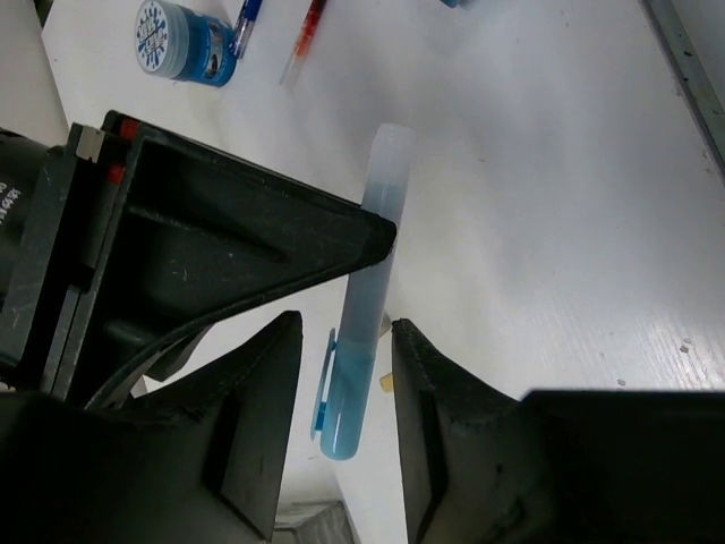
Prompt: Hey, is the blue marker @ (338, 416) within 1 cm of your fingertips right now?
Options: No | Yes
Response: No

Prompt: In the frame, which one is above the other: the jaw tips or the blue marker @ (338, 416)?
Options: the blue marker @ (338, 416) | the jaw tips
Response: the jaw tips

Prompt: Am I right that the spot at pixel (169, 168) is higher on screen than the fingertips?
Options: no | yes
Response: yes

